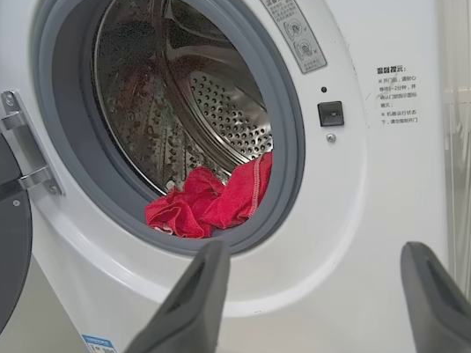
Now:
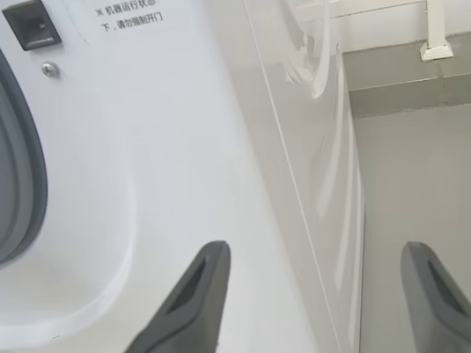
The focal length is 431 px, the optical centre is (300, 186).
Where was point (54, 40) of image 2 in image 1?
[340, 123]
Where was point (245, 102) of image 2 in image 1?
[448, 169]
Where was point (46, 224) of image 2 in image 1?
[280, 230]
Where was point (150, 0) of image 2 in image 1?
[413, 111]
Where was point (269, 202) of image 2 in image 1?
[449, 232]
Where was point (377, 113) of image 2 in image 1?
out of view
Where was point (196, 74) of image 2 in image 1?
[427, 151]
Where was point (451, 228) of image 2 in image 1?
out of view
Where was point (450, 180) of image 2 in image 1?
out of view
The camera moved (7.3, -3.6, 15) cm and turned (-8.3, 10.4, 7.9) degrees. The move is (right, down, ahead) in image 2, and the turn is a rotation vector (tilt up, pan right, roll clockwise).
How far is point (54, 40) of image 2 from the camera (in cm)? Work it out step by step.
In image 1: (340, 123)
Lens distortion: small
Corrected for the turn = (340, 123) rotated by (8.3, -10.4, -7.9) degrees = (248, 58)
Shift in x = 248 − 54 = 194 px
Pixels from centre = 248 − 300 = -52 px
Depth = (focal length × move right − pixels from centre × move ahead) / shift = (431 × 7.3 − (-52) × 15) / 194 = (3146.3 − (-780)) / 194 = 3926.3 / 194 = 20.2 cm
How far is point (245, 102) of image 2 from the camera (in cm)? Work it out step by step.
In image 1: (448, 169)
Lens distortion: small
Corrected for the turn = (448, 169) rotated by (8.3, -10.4, -7.9) degrees = (359, 93)
Shift in x = 359 − 245 = 114 px
Pixels from centre = 359 − 300 = 59 px
Depth = (focal length × move right − pixels from centre × move ahead) / shift = (431 × 7.3 − 59 × 15) / 114 = (3146.3 − 885) / 114 = 2261.3 / 114 = 19.8 cm
